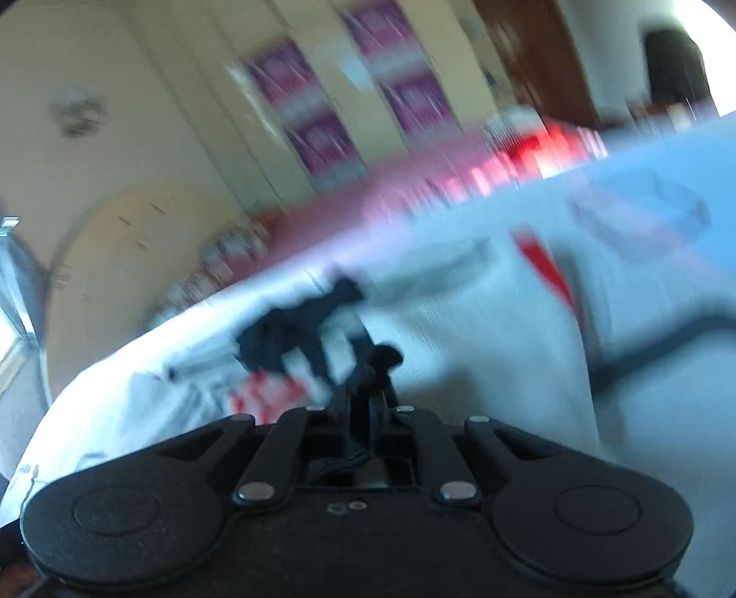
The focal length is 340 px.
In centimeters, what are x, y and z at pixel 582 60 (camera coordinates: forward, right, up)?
(201.1, 205.5, 236.8)

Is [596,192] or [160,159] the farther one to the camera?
[160,159]

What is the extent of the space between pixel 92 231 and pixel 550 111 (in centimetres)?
345.3

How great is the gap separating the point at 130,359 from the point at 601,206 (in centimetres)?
72.5

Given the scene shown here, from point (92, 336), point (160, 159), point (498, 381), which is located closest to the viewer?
point (498, 381)

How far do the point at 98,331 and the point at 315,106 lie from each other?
196.1cm

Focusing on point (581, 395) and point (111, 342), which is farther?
point (111, 342)

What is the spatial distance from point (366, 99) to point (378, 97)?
3.19 inches

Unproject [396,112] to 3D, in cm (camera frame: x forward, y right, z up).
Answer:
(210.8, 25.3, 142.6)

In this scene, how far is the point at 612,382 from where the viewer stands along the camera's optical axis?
0.476 feet

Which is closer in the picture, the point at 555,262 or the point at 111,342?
the point at 555,262

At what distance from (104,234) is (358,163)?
5.809 ft

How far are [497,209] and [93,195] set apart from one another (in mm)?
1733

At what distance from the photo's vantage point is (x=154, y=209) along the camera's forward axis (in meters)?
1.53

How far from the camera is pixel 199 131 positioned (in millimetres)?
2116

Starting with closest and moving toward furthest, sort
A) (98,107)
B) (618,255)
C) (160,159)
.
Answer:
(618,255)
(98,107)
(160,159)

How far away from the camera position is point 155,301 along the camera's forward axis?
1391 mm

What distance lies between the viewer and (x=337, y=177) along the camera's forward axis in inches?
94.60

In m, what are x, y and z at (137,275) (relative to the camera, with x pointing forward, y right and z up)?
(1.327, -1.014, 0.186)

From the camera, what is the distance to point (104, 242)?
117.3cm

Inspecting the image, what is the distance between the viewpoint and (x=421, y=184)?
1.17 metres

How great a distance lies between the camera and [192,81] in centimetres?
186.4

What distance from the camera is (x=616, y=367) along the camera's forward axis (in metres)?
0.15
